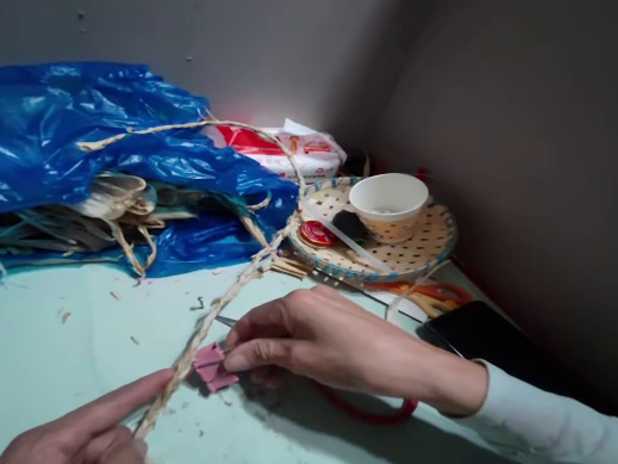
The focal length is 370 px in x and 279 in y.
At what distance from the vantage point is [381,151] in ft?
1.865

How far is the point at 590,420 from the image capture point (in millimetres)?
183

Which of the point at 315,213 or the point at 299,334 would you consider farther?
the point at 315,213

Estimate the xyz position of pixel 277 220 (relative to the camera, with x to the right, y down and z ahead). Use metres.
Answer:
(-0.032, -0.015, 0.372)

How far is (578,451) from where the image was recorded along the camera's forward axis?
176 millimetres

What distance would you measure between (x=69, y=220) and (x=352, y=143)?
39.1 centimetres

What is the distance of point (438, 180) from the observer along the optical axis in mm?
449

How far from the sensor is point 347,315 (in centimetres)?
21.6

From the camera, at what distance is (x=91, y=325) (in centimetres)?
27.4

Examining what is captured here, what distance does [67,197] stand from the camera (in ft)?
0.832

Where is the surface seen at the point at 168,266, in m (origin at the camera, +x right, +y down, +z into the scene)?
(-0.126, 0.041, 0.325)

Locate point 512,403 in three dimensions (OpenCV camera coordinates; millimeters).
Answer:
(91, 102, 181)

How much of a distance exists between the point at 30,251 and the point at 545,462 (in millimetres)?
391

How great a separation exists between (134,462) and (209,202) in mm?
288

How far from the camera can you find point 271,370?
0.251 m

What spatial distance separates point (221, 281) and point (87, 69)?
0.299m

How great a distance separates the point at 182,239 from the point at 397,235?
217mm

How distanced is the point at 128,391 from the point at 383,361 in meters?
0.140

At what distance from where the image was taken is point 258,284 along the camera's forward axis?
34.4 cm
